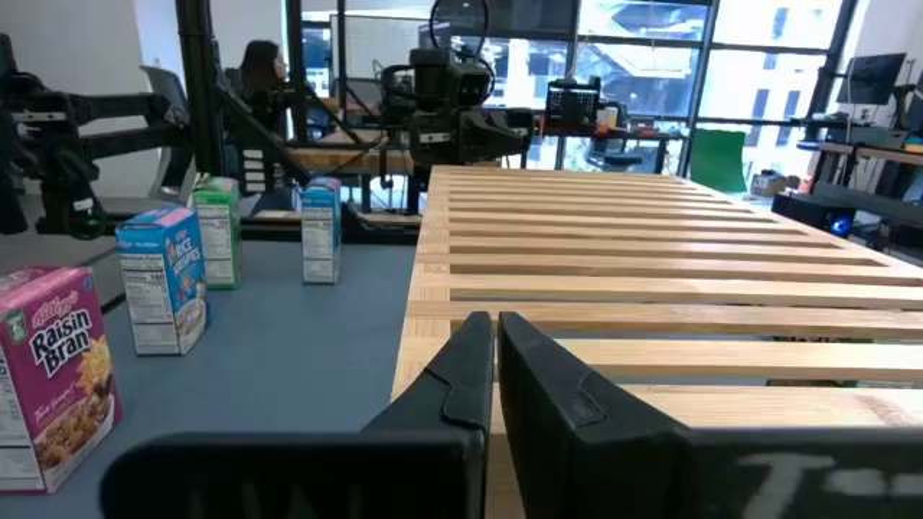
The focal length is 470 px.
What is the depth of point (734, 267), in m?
0.221
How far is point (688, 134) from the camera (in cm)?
456.1
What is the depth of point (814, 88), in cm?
433.2
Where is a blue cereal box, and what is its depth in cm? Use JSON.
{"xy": [322, 189], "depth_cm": 56.2}
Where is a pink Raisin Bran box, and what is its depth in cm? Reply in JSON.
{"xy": [59, 395], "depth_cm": 28.8}
